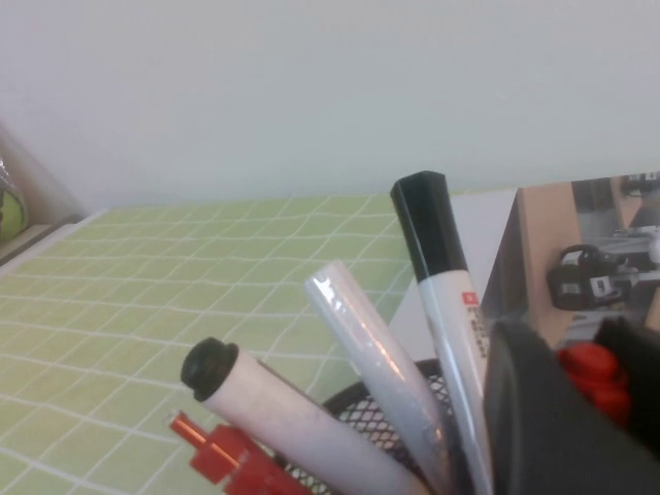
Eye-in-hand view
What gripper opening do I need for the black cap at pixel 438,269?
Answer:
The span of the black cap at pixel 438,269 from edge to edge is 1.4cm.
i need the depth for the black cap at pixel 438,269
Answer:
The camera is separated from the black cap at pixel 438,269 by 16.3cm.
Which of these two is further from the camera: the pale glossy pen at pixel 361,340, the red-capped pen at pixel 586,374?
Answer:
Comparing the red-capped pen at pixel 586,374 and the pale glossy pen at pixel 361,340, the more distant object is the pale glossy pen.
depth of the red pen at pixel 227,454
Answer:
The distance between the lens and the red pen at pixel 227,454 is 13.3cm.
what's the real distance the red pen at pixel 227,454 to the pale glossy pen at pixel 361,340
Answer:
distance from the red pen at pixel 227,454 to the pale glossy pen at pixel 361,340 is roughly 3.9cm
